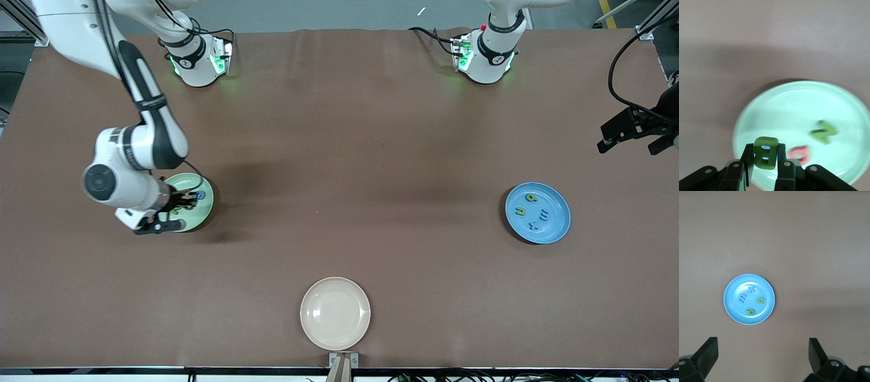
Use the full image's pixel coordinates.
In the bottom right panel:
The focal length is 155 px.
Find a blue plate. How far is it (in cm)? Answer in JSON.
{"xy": [732, 305], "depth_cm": 61.5}
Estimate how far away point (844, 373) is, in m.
0.098
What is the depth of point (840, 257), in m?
0.616
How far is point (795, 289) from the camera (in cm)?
62.2
